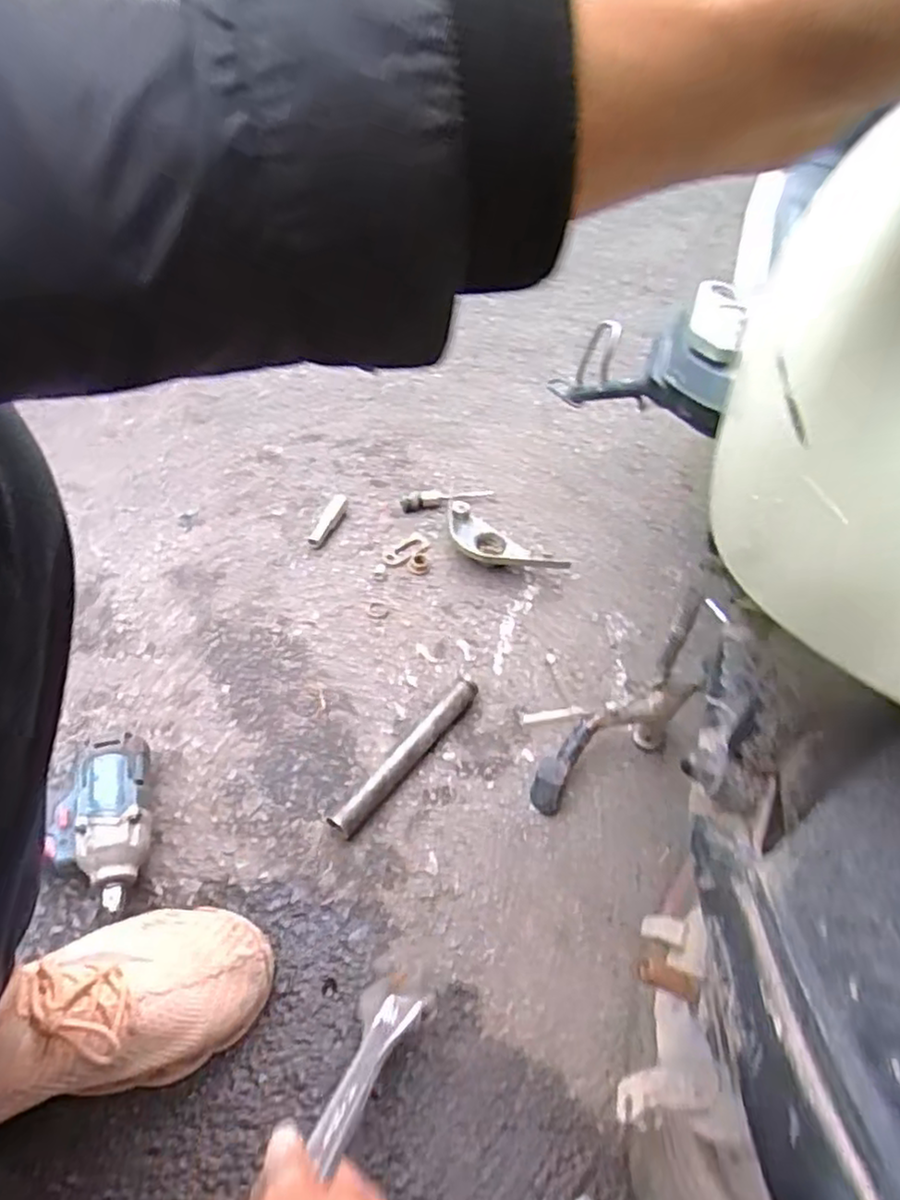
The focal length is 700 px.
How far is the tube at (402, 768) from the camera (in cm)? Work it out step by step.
Opposite edges: (476, 685), (336, 831)
Real size ≈ 19.4 cm
Size in the image = √((476 − 336)² + (831 − 685)²) = 202 px
Depth = focal length × real size / size in the image = 700 × 19.4 / 202 = 67.2 cm
